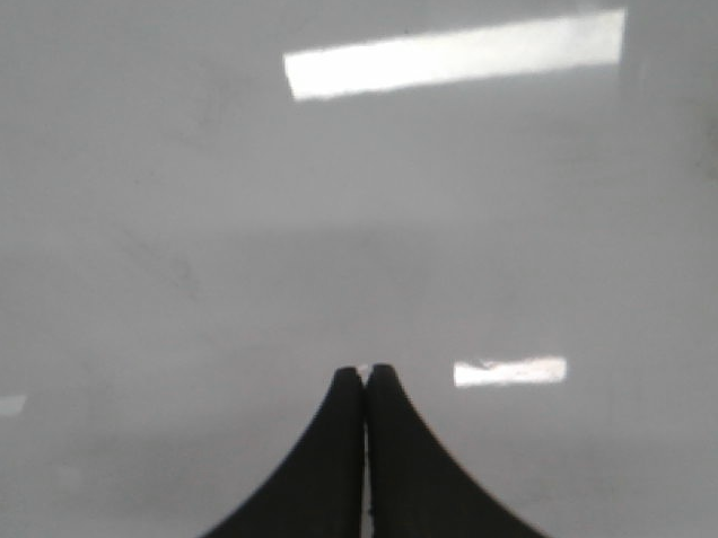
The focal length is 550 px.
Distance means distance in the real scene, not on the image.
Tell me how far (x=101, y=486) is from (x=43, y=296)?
67 mm

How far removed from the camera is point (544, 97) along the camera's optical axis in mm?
177

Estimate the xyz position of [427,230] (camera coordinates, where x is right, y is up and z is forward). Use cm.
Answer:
(2.2, 1.2, 17.9)

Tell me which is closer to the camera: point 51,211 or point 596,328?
point 596,328

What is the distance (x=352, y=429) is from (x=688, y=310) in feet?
0.425

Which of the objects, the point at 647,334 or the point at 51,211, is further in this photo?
the point at 51,211

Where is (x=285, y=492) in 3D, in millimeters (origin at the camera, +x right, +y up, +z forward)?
(-9, -28, 72)

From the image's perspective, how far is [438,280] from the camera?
17.8cm

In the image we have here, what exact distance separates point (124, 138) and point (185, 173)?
26 mm

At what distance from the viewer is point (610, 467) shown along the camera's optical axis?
16.8 centimetres

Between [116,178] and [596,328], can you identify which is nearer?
[596,328]

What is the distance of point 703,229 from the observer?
0.169 m

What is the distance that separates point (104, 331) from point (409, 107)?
127 mm

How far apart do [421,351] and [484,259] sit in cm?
3.6

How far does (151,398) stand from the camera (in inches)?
7.32

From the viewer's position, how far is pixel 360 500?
75mm

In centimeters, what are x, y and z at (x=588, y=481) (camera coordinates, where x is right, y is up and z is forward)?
(6.9, -6.4, 16.9)

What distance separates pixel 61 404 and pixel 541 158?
0.178 metres

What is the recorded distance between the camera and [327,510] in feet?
0.219

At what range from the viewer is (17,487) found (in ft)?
0.623

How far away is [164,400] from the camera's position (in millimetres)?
185
